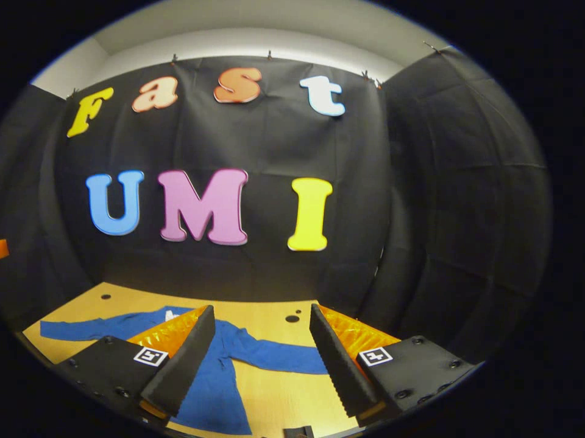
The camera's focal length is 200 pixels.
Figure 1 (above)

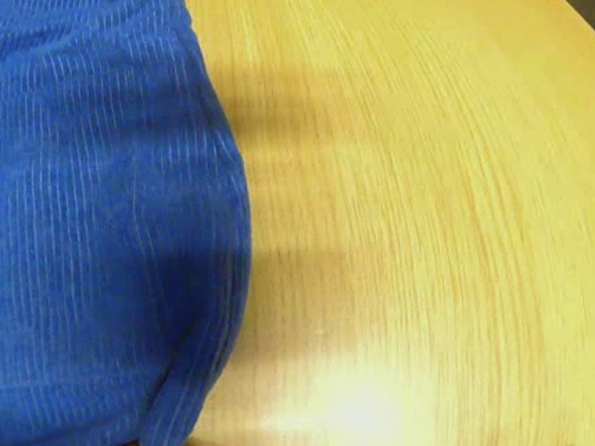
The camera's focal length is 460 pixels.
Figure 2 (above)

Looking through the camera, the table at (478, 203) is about 179 millimetres away.
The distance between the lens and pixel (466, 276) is 164 millimetres.
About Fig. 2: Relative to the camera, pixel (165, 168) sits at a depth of 155 millimetres.
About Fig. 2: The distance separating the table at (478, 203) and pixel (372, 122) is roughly 58 millimetres.
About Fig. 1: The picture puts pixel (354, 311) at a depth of 908 millimetres.
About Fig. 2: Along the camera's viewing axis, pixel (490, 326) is 157 millimetres out.
